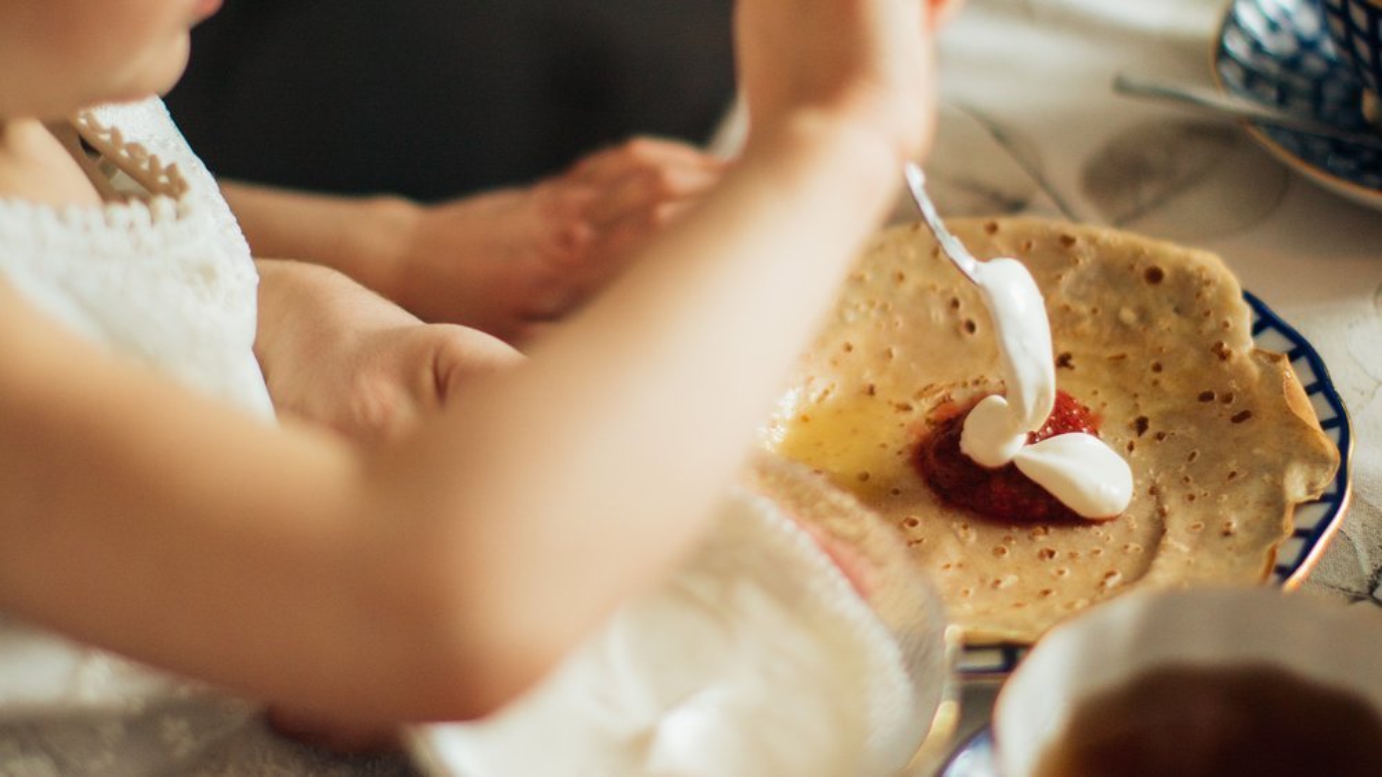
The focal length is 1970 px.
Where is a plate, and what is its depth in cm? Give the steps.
Pixel: (1305, 513)
Edge pixels: (973, 676), (1341, 400)
Size in pixels = sqrt((1341 - 973)^2 + (676 - 400)^2) = 460 px
True size ≈ 13.7 cm
Depth = focal length * true size / size in pixels = 1970 * 13.7 / 460 = 58.7 cm
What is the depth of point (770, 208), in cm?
48.0
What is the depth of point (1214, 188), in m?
0.739
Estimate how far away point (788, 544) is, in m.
0.542
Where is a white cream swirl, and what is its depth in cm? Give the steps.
Pixel: (1034, 404)
Edge pixels: (979, 263), (1086, 517)
Size in pixels = sqrt((1086 - 979)^2 + (517 - 263)^2) = 276 px
True size ≈ 8.9 cm
Depth = focal length * true size / size in pixels = 1970 * 8.9 / 276 = 63.5 cm
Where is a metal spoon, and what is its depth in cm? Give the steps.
Pixel: (937, 226)
Edge pixels: (903, 165), (976, 284)
Size in pixels = sqrt((976 - 903)^2 + (284 - 165)^2) = 140 px
True size ≈ 4.6 cm
Depth = focal length * true size / size in pixels = 1970 * 4.6 / 140 = 64.7 cm
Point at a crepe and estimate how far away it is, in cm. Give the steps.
Pixel: (1113, 364)
Edge pixels: (798, 368), (1337, 463)
Size in pixels = sqrt((1337 - 798)^2 + (463 - 368)^2) = 547 px
True size ≈ 18.6 cm
Depth = focal length * true size / size in pixels = 1970 * 18.6 / 547 = 67.0 cm
